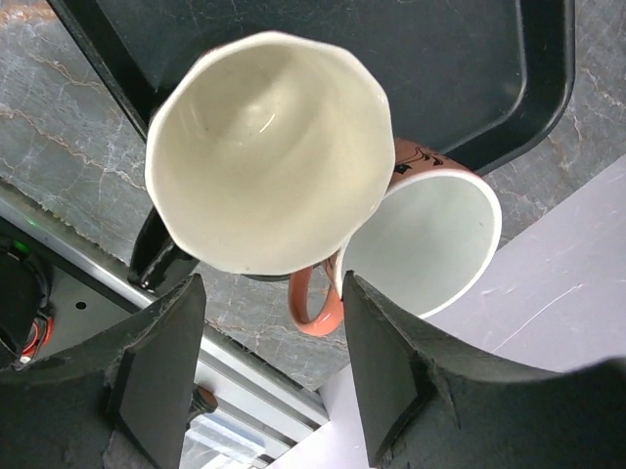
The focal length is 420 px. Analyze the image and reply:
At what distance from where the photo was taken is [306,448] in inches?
16.17

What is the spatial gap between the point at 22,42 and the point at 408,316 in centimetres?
21.2

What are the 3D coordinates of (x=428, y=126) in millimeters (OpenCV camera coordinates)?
(75, -70, 282)

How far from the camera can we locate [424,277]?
225 millimetres

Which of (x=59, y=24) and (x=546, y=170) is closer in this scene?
(x=59, y=24)

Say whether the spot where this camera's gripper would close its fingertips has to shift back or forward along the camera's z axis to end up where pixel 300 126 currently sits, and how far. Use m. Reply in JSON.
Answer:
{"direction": "forward", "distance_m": 0.046}

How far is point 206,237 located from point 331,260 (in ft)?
0.181

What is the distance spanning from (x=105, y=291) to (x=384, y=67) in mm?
222

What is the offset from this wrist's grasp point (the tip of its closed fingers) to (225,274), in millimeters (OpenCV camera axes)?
(-47, 10, 141)

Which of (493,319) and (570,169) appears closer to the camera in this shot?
(570,169)

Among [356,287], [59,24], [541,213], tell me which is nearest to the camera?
[356,287]

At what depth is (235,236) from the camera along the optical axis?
164 mm

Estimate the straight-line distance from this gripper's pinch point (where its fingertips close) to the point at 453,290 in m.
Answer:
0.107

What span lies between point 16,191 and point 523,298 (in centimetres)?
39.0

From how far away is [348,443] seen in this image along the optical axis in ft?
1.282

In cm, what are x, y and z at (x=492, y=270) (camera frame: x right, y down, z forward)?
(16.7, 3.4, 41.1)

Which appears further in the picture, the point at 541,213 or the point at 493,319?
the point at 493,319

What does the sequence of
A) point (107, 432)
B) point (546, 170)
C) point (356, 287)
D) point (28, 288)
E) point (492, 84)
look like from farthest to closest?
point (546, 170) > point (492, 84) > point (28, 288) > point (356, 287) > point (107, 432)

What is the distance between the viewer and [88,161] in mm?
224

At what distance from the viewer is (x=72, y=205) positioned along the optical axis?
232mm

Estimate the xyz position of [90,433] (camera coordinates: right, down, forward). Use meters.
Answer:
(-0.031, 0.028, 0.056)

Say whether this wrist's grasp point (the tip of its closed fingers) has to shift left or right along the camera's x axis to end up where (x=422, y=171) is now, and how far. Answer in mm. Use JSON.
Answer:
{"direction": "right", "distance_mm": 56}

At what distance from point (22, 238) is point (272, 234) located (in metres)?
0.159

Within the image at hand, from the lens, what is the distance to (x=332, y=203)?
169mm

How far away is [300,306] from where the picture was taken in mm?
226

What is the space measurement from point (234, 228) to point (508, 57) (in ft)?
0.714

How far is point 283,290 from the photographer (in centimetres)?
31.3
